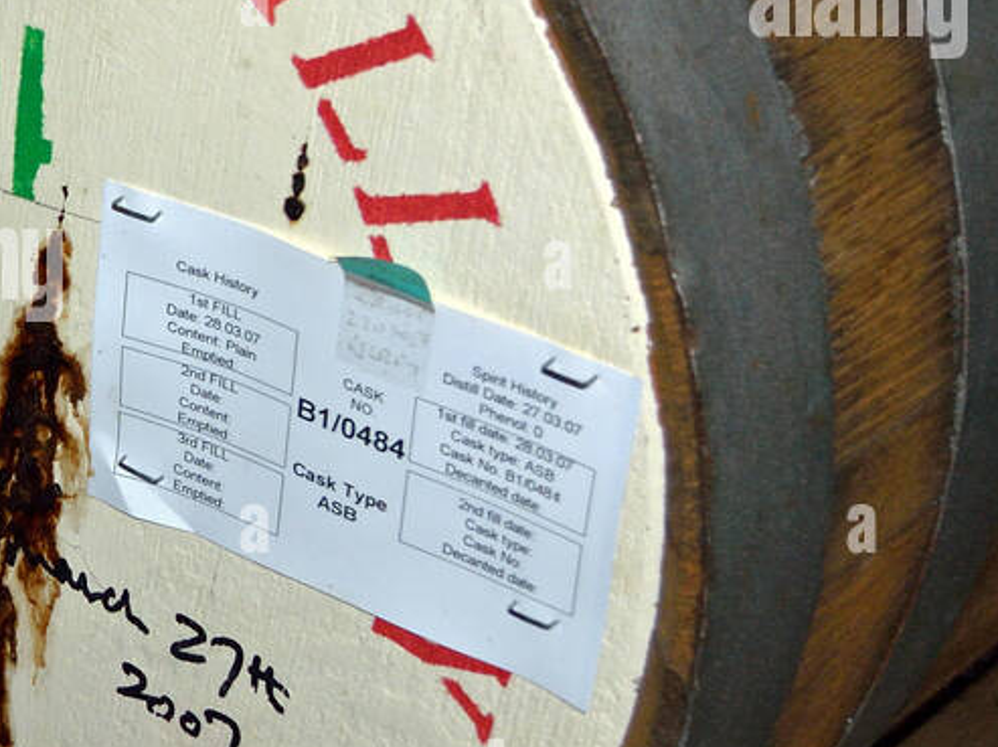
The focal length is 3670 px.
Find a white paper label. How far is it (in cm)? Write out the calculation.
Position in the image: (359, 436)
Edges: (102, 294), (608, 577)
Size in the image = sqrt((608 - 102)**2 + (577 - 294)**2) = 580 px
Actual size ~ 19.1 cm
Depth = focal length * actual size / size in the image = 3670 * 19.1 / 580 = 120.9 cm
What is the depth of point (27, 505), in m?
1.315
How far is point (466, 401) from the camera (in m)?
1.182
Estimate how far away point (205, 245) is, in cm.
122.0
